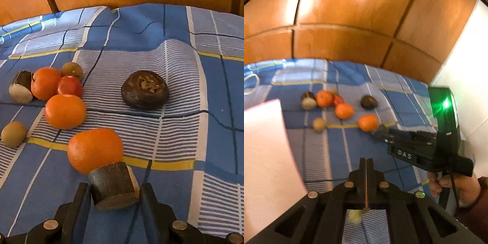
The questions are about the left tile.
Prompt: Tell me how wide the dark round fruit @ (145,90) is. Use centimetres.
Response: Close to 4 centimetres.

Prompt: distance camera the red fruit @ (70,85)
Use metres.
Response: Roughly 0.19 metres.

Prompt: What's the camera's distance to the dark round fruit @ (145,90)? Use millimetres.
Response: Its depth is about 162 millimetres.

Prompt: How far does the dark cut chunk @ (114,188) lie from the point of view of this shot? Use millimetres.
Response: About 111 millimetres.

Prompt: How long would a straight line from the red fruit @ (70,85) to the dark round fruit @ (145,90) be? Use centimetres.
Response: I get 8 centimetres.

